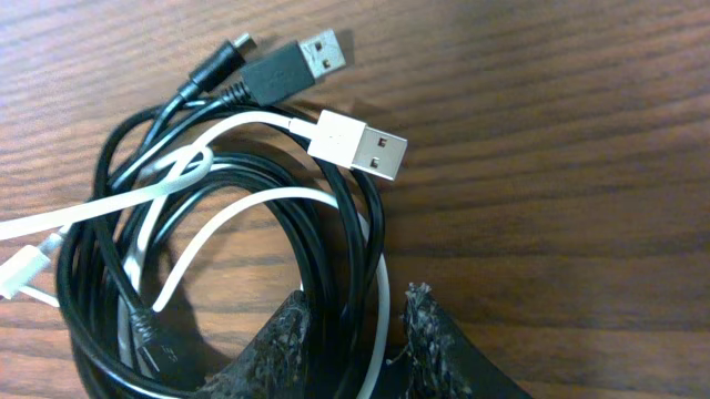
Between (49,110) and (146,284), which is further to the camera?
(49,110)

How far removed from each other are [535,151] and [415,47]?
0.053 meters

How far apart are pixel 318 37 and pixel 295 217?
0.064 meters

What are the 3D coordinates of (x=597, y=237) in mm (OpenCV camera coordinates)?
(67, 11, 97)

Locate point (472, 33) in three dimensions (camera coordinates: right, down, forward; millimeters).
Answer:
(40, -55, 119)

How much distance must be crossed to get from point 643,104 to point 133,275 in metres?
0.164

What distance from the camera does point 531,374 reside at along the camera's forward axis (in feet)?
0.312

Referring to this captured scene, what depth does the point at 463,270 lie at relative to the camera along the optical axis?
105mm

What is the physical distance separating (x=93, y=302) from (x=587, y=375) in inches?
5.85

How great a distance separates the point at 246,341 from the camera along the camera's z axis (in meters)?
0.120

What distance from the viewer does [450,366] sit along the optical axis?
64 mm

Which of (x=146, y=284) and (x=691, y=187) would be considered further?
(x=146, y=284)

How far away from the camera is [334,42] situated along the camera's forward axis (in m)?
0.125

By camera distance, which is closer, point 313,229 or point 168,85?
point 313,229

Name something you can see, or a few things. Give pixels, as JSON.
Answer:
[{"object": "white cable", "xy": [355, 144]}, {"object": "black cable", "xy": [291, 64]}]

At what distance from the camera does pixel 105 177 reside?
0.121 meters

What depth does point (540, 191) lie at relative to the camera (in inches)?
4.07

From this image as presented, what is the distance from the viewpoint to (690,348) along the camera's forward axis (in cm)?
8.7
